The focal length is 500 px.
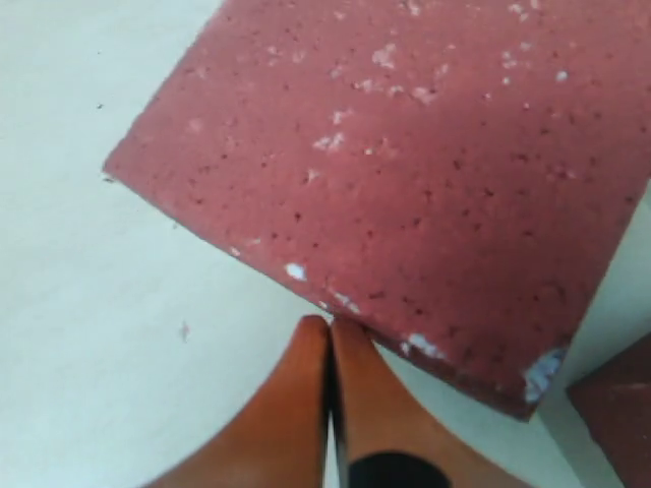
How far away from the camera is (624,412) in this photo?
184mm

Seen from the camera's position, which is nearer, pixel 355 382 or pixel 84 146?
pixel 355 382

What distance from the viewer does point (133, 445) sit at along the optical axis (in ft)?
0.610

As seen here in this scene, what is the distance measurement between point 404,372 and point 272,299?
0.063 meters

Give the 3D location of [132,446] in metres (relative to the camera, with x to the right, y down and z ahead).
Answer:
(-0.070, 0.083, 0.186)

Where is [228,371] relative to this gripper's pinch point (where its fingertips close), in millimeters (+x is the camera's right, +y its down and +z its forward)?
(-40, 28, 80)

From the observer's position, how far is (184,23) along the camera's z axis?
25.6cm

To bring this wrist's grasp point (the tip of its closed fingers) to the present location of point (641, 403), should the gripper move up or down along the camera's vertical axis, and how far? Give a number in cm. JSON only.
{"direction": "down", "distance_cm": 3.1}

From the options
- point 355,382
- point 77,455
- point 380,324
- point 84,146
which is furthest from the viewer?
point 84,146

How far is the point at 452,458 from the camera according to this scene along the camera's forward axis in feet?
0.208

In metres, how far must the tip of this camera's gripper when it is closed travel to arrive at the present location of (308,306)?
0.093

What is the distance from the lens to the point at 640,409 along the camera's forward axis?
0.176 m

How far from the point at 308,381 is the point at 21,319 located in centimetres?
15.9

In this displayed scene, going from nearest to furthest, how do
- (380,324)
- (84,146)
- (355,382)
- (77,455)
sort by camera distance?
(355,382) → (380,324) → (77,455) → (84,146)

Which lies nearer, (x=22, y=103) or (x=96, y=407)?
(x=96, y=407)

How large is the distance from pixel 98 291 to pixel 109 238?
2.3cm

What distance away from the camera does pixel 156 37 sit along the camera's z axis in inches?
9.89

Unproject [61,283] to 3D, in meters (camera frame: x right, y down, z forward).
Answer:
(-0.105, 0.025, 0.202)

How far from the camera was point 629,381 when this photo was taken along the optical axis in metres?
0.181

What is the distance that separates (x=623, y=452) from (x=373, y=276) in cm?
15.0

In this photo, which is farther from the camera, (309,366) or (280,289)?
(280,289)

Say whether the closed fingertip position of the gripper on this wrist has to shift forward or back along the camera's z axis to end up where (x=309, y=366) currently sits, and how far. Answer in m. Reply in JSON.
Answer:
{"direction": "back", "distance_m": 0.029}

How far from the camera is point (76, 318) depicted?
0.199 meters

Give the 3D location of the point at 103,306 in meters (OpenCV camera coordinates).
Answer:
(-0.088, 0.034, 0.202)

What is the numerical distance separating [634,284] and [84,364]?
9.63 inches

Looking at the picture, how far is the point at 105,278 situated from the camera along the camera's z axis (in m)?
0.206
